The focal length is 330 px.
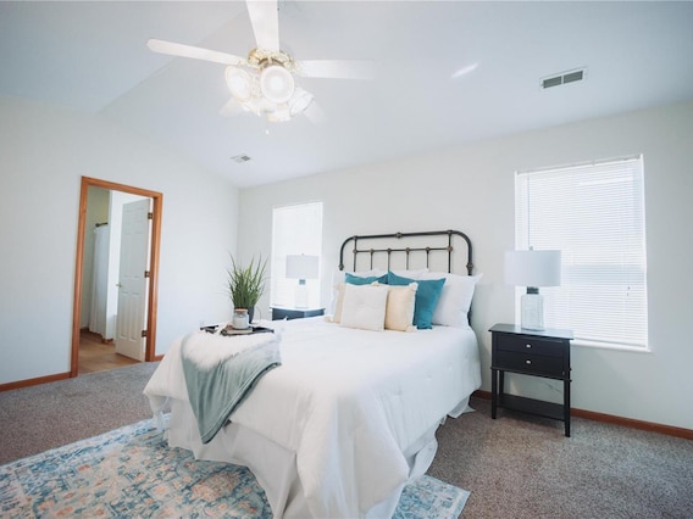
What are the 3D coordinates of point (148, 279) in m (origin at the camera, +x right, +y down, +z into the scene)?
(-2.62, 0.26, 4.40)

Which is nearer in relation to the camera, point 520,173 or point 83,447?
point 83,447

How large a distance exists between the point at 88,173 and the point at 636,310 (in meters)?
5.55

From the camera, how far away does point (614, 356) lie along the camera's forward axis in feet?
8.87

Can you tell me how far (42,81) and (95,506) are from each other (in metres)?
3.56

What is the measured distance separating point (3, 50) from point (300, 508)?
392cm

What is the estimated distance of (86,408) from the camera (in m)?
2.81

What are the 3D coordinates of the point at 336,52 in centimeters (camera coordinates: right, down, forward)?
(-8, -159, 255)

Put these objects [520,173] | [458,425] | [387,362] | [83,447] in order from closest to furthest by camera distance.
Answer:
1. [387,362]
2. [83,447]
3. [458,425]
4. [520,173]

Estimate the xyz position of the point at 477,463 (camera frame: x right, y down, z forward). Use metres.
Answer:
(0.82, 1.27, 2.08)

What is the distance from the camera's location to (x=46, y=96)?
333cm

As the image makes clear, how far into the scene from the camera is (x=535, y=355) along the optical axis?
2.59 meters

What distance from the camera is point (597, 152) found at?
2.84m

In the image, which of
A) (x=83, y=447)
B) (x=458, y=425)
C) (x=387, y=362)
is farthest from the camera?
(x=458, y=425)

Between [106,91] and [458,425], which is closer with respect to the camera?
[458,425]

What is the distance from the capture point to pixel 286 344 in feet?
7.12

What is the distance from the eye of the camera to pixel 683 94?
97.4 inches

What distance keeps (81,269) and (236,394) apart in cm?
316

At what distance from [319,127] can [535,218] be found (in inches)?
92.4

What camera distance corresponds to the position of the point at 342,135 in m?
3.64

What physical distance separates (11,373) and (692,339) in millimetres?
5875

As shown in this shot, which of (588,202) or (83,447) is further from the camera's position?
(588,202)

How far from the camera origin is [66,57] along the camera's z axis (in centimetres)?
279
